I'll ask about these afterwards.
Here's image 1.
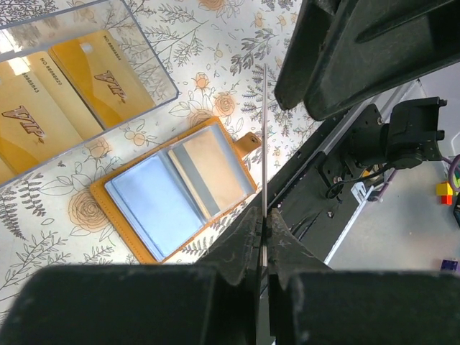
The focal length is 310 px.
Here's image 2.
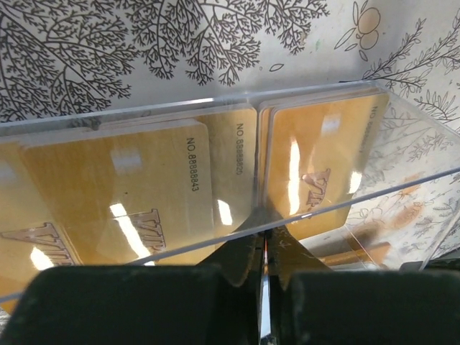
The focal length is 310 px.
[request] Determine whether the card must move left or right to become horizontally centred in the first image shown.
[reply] Right
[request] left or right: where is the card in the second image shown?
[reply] Right
